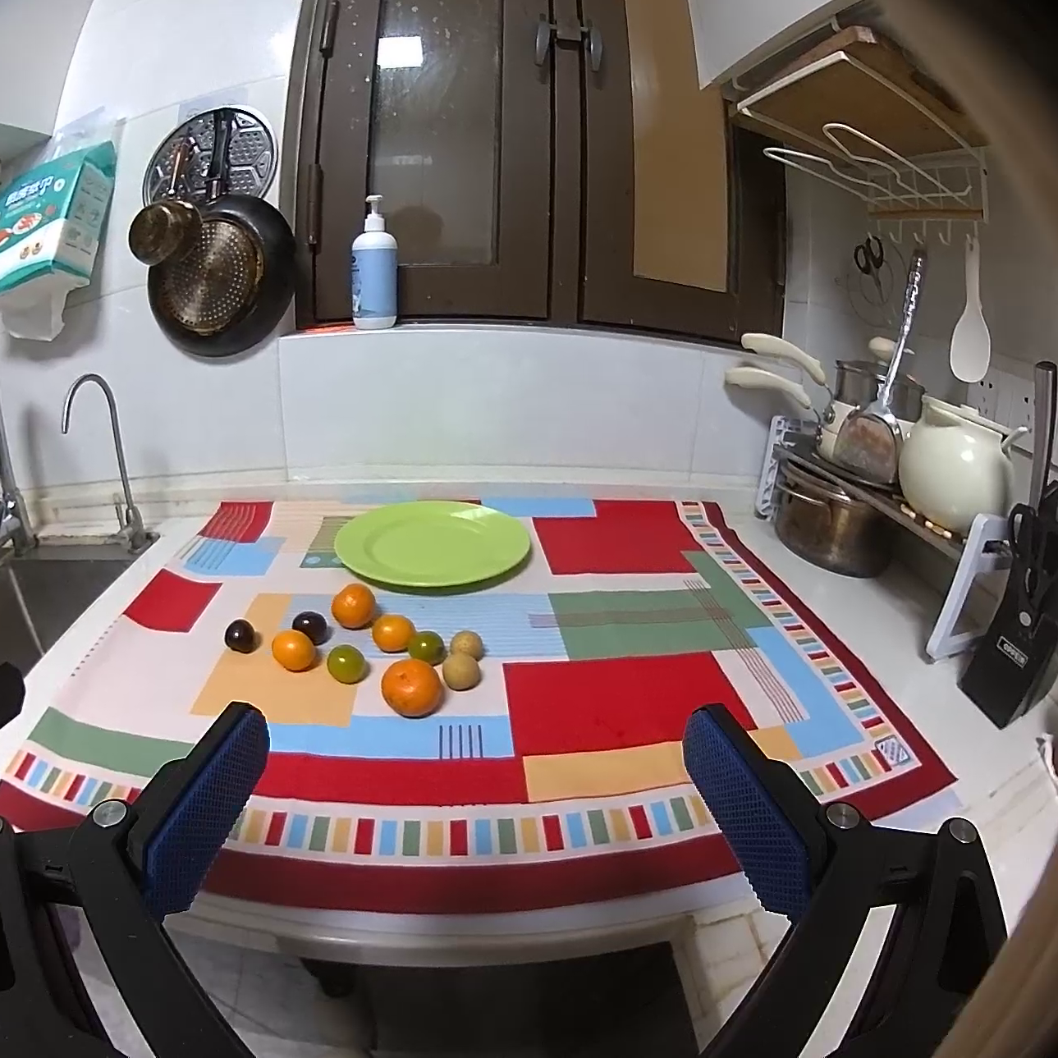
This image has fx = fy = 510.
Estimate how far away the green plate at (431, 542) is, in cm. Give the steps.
Actual size ≈ 21.8 cm
Edge pixels: (333, 546), (531, 546)
Size in the image = 531 - 333 = 198 px
Distance = focal length × actual size / size in the image = 510 × 21.8 / 198 = 56.2 cm
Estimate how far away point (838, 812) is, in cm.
6.2
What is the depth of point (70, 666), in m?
0.344
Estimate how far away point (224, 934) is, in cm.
18.5
